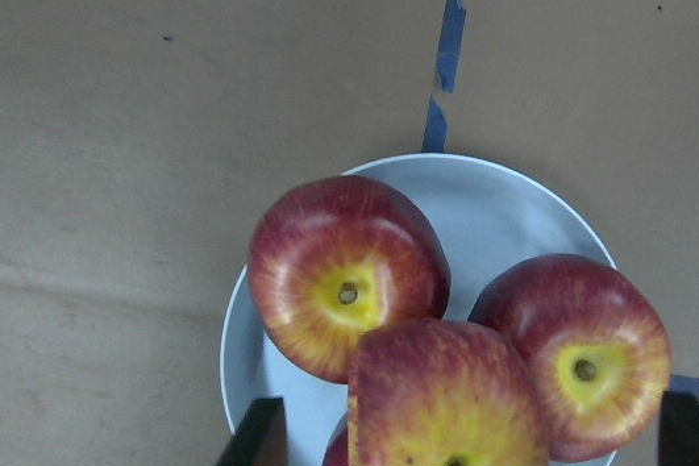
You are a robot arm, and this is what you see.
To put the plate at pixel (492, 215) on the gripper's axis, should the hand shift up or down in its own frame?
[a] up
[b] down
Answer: [a] up
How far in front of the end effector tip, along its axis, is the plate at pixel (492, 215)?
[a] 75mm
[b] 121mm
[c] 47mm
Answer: [b] 121mm
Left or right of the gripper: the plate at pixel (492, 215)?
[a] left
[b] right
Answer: [b] right
